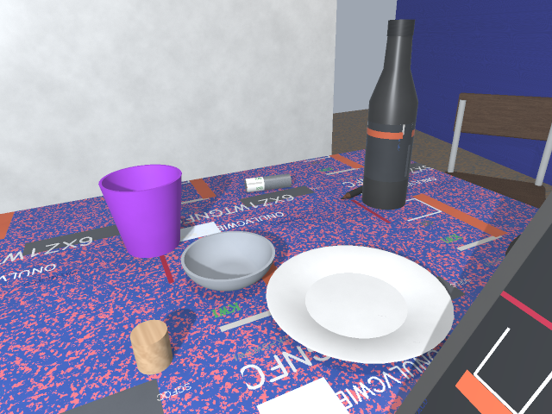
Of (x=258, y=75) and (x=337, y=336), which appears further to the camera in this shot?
(x=258, y=75)

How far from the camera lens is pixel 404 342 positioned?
0.924 feet

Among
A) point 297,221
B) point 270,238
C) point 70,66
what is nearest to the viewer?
point 270,238

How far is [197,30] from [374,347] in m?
0.665

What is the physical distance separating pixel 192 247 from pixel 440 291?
238mm

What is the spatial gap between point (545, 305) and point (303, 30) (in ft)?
2.537

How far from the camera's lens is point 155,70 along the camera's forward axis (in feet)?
2.362

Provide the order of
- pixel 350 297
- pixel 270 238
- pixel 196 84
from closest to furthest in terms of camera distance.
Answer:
pixel 350 297
pixel 270 238
pixel 196 84

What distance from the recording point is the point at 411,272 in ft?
1.179

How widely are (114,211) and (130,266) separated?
0.061 metres

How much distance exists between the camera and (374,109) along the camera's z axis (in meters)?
0.471

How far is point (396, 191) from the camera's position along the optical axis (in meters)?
0.502

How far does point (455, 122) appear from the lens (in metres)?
1.847

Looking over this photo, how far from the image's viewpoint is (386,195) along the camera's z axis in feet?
1.653

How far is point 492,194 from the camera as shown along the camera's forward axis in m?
0.549

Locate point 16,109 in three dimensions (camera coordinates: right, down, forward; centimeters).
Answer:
(-44.5, -16.7, 65.1)

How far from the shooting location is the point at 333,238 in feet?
1.467

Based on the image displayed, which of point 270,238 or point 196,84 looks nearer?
point 270,238

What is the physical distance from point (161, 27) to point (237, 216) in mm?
424

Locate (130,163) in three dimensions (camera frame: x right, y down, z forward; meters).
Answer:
(-0.293, -0.088, 0.765)

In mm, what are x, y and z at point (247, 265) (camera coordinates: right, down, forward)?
(-30, 60, 394)

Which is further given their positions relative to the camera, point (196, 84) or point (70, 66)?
point (196, 84)

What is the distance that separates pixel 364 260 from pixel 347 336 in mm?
104
